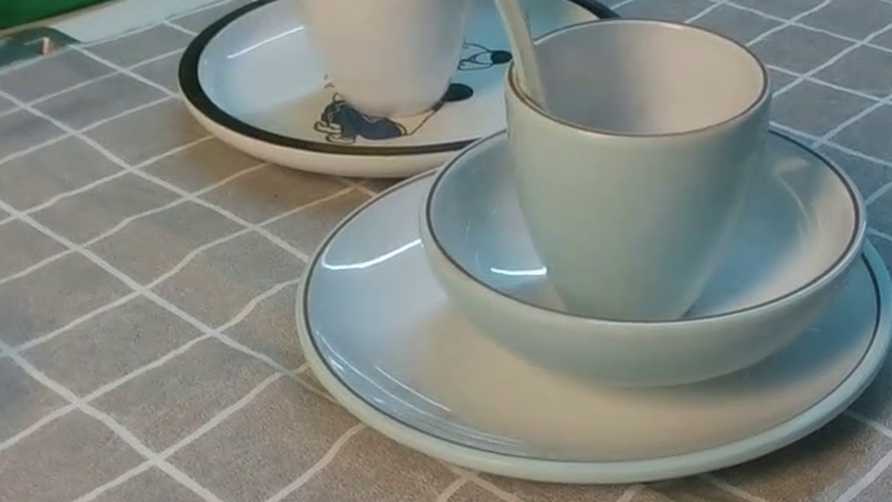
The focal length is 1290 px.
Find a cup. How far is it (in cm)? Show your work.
Pixel: (639, 150)
Endpoints: (515, 169), (758, 169)
Size in pixels = 758 - 515 = 243 px
Real size: about 6.7 cm
Depth = focal length * real size / size in pixels = 1290 * 6.7 / 243 = 35.6 cm
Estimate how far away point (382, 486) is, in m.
0.351
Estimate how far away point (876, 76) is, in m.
0.569
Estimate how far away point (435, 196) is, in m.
0.383
